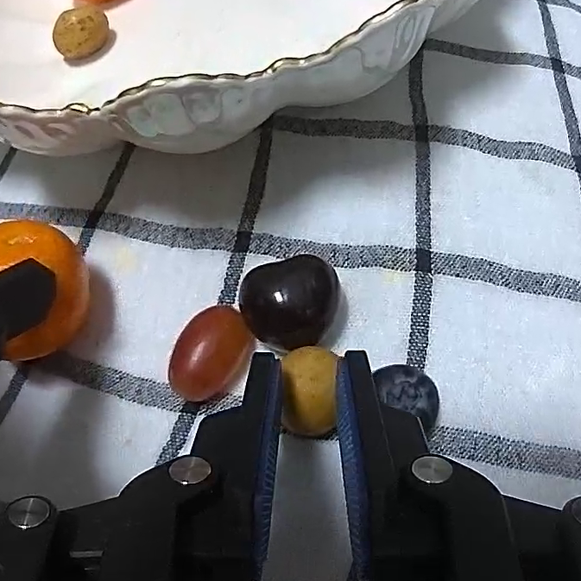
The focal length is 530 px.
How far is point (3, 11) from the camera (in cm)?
23.1
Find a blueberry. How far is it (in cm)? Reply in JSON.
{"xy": [408, 394], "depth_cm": 12.9}
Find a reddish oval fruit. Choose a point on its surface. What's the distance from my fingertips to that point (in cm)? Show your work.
Where the fingertips would meet: at (311, 371), depth ≈ 12.9 cm
Reddish oval fruit: at (211, 351), depth ≈ 13.9 cm
Ahead = object depth - fingertip depth = 13.9 - 12.9 = 1.0 cm
Right of the fingertips ≈ -2.7 cm
Down from the fingertips ≈ -0.2 cm
Straight-line distance = sqrt(ahead^2 + right^2 + down^2) = sqrt(1.0^2 + (-2.7)^2 + (-0.2)^2) = 2.9 cm
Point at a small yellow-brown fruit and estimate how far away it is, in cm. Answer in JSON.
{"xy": [309, 390], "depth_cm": 11.7}
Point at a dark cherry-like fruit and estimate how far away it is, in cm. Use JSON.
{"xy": [289, 291], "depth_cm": 13.9}
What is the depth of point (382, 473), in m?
0.078
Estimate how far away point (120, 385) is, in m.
0.149
